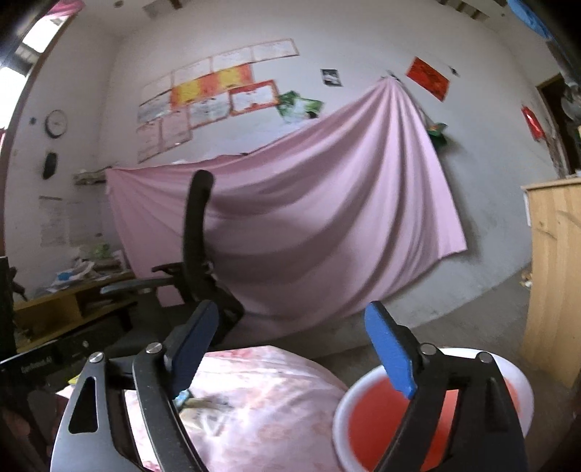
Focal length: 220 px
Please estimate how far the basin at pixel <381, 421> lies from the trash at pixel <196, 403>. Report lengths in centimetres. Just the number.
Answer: 27.1
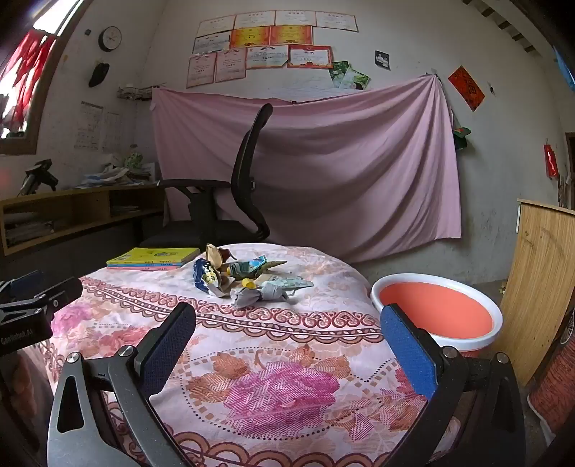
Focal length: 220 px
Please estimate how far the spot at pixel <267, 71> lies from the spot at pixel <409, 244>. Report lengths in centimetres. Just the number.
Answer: 138.3
